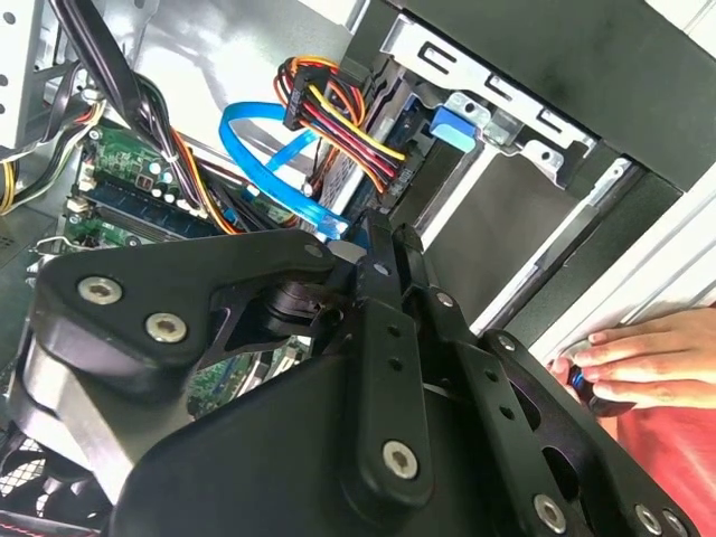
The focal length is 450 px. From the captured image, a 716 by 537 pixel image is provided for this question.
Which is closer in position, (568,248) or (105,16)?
(568,248)

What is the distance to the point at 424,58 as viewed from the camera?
0.458 ft

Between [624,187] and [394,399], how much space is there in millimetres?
137

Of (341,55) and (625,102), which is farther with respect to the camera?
(341,55)

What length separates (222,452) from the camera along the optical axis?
6.2 cm

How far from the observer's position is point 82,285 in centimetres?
7.2

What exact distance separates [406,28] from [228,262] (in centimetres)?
9.3

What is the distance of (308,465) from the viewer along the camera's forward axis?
0.217ft

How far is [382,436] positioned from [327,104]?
131 millimetres

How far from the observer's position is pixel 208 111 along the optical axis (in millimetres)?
311

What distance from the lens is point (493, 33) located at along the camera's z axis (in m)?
0.13

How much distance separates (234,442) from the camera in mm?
64

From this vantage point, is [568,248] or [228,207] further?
[228,207]

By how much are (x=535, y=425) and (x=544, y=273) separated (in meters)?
0.09

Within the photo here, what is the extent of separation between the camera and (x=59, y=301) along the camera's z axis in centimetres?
6.7

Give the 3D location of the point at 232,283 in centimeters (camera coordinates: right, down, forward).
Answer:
(-2.5, 0.4, 9.0)

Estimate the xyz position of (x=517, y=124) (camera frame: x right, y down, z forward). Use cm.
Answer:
(5.9, -5.2, 16.2)

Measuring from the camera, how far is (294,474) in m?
0.06

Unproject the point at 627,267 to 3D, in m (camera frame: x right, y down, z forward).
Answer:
(0.243, 0.002, 0.394)

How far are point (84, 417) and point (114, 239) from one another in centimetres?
31.6

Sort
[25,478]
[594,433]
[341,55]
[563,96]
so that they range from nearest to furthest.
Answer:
[594,433]
[563,96]
[341,55]
[25,478]

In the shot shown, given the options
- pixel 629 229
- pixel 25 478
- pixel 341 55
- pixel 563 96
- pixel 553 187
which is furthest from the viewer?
pixel 25 478

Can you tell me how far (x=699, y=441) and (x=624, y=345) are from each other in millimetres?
282
